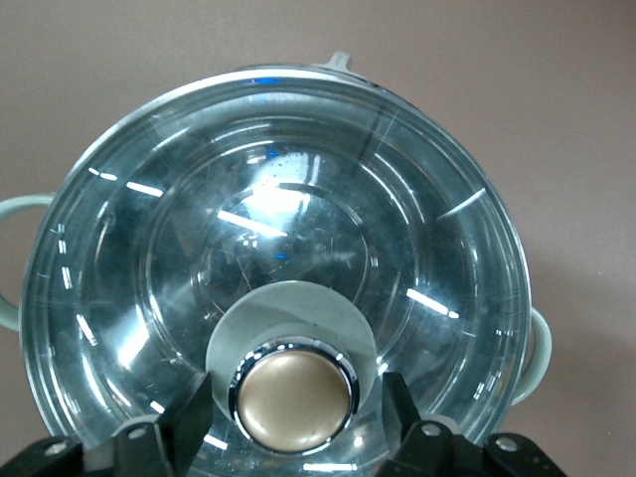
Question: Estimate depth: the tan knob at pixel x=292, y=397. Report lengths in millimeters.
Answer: 130 mm.

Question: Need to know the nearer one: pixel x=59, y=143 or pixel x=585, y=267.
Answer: Pixel x=59, y=143.

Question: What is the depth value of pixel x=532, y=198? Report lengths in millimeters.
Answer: 330 mm.

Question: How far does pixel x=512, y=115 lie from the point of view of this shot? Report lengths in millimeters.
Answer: 315 mm.

